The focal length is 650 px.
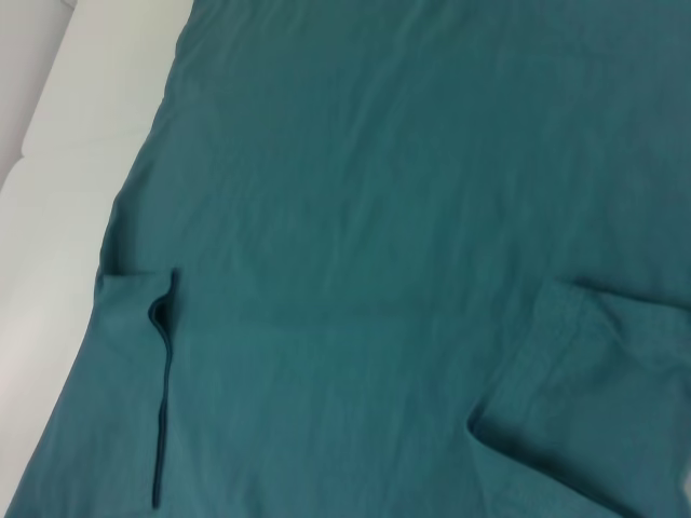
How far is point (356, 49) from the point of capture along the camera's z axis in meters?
0.481

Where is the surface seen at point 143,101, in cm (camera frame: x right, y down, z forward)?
(-20.9, -16.0, 65.8)

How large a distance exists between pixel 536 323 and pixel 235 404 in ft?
0.675

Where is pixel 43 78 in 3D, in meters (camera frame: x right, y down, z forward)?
(-0.399, -0.238, 0.855)

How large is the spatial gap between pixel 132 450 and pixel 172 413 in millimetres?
42

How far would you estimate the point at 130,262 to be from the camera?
0.561 metres

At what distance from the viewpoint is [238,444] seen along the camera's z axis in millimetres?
412

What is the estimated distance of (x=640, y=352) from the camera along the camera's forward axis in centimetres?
28.1

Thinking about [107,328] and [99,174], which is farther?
[99,174]

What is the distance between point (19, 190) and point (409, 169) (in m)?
0.555

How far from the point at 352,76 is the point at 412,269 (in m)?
0.172

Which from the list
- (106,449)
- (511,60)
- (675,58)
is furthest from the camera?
(106,449)

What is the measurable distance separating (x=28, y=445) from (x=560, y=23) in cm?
52.5

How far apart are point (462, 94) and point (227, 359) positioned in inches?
9.13

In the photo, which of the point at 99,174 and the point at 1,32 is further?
the point at 1,32

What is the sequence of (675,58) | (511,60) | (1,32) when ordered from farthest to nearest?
(1,32)
(511,60)
(675,58)

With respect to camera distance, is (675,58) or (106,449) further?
(106,449)

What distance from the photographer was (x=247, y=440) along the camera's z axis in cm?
40.7

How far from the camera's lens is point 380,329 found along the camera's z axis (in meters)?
0.375

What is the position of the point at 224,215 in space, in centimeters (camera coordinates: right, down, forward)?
(-9.9, -3.6, 50.6)

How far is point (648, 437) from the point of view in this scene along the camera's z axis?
269 millimetres

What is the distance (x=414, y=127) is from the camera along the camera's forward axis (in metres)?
0.416

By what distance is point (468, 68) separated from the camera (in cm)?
40.7
